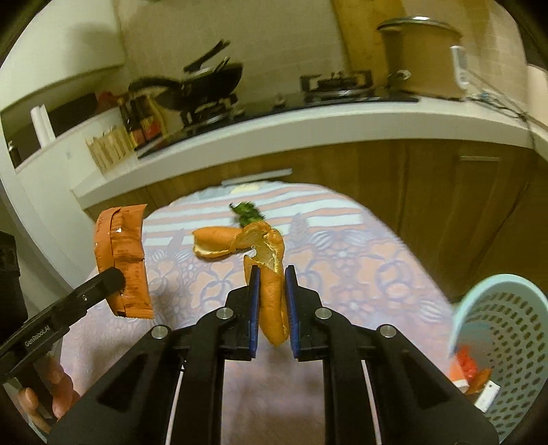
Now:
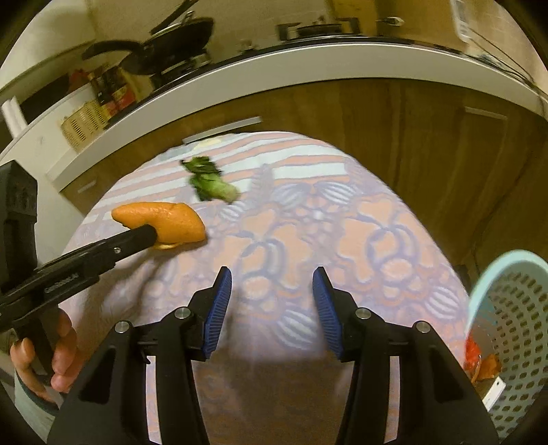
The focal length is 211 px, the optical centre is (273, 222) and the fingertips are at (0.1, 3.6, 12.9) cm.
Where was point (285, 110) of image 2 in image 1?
[310, 164]
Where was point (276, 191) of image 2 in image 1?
[311, 236]
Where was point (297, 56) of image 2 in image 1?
[320, 122]
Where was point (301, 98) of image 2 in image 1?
[324, 155]
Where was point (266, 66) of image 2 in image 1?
[295, 128]
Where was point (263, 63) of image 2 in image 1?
[293, 125]
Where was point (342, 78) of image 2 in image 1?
[358, 141]
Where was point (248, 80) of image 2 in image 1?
[279, 137]
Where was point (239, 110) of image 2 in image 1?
[273, 162]
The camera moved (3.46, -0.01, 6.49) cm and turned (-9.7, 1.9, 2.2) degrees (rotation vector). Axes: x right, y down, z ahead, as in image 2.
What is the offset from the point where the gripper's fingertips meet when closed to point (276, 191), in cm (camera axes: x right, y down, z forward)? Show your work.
In image 1: (311, 236)
Lens distortion: small
Without the rotation = (311, 236) rotated by (9.7, -1.9, -2.2) degrees = (304, 199)
Parallax in x = 304 - 276 = 28 px
Pixels from centre = 304 - 273 = 31 px
Depth = (focal length × move right - pixels from centre × move ahead) / parallax = (211 × 3.46 - 31 × 6.49) / 28 = (730.06 - 201.19) / 28 = 528.87 / 28 = 18.9 cm
Right of the camera = (x - centre x) × depth / focal length = (276 - 273) × 18.9 / 211 = 0.3 cm
Down from the camera = (y - centre y) × depth / focal length = (191 - 222) × 18.9 / 211 = -2.8 cm
Offset = (right, down, depth) - fingertips = (0.3, -2.8, 18.9) - (0.1, 3.6, 12.9) = (0.2, -6.4, 6.0) cm
Would the fingertips close on that exact spot? no
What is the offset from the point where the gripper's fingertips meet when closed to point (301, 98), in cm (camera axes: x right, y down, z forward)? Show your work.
In image 1: (324, 155)
Lens distortion: too large to triangulate
Estimated depth ≈ 26.8 cm
Right of the camera ≈ 4.1 cm
Down from the camera ≈ -18.1 cm
Offset = (right, down, depth) - fingertips = (4.1, -18.1, 26.8) - (0.1, 3.6, 12.9) = (4.0, -21.7, 13.9) cm
Would the fingertips close on that exact spot? no
